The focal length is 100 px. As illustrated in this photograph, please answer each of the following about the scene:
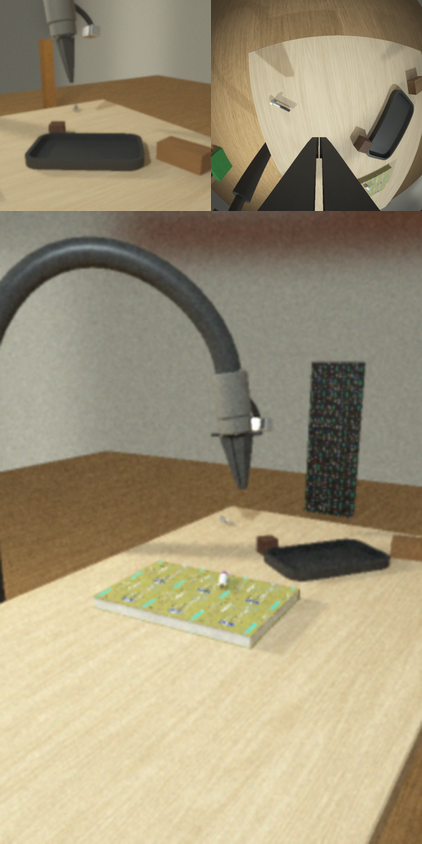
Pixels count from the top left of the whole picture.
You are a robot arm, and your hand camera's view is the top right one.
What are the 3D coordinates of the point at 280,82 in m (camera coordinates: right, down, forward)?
(-0.066, -0.043, 0.174)

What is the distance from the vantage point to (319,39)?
0.17 m

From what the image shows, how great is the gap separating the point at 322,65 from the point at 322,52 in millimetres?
27

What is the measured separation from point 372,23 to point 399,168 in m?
1.60

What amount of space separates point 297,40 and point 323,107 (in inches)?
5.54

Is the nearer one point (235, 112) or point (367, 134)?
point (367, 134)

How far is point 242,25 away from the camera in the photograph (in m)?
0.77

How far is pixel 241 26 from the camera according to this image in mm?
765

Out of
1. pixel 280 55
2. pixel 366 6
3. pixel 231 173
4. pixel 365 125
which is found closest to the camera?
pixel 280 55

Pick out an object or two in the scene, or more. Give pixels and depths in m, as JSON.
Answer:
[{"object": "block", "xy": [363, 144], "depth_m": 0.179}, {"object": "bolt", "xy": [279, 105], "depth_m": 0.173}, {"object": "battery", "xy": [367, 187], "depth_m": 0.215}, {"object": "tray", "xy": [391, 126], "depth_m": 0.208}]

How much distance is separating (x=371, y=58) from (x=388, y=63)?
0.172 feet

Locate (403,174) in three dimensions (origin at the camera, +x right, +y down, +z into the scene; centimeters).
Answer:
(43.7, 35.2, 28.0)

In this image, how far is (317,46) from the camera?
0.552 feet

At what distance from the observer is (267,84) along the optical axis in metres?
0.17

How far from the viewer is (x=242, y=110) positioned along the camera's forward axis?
3.151 ft

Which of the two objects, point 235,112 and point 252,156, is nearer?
point 235,112

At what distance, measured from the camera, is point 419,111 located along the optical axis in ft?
0.72

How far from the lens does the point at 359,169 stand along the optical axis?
0.741ft
